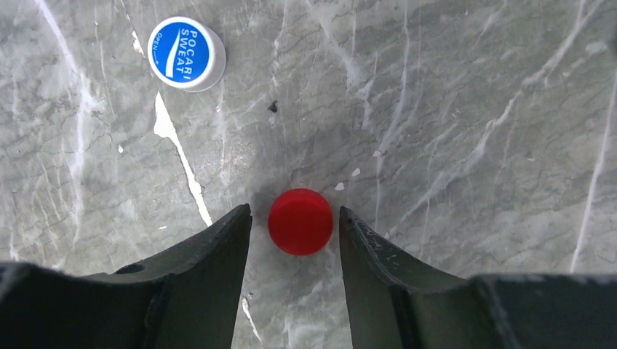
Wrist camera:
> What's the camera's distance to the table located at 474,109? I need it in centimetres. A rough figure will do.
That's 15 cm.
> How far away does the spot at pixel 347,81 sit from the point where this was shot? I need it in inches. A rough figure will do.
Its depth is about 6 in.
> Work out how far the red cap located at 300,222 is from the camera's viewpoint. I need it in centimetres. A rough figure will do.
The camera is 15 cm from the red cap located at 300,222.
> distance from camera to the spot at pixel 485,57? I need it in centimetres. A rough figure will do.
Its depth is about 14 cm.
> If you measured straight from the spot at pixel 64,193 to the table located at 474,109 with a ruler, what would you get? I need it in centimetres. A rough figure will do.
21 cm
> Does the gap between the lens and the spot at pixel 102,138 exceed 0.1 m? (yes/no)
Yes
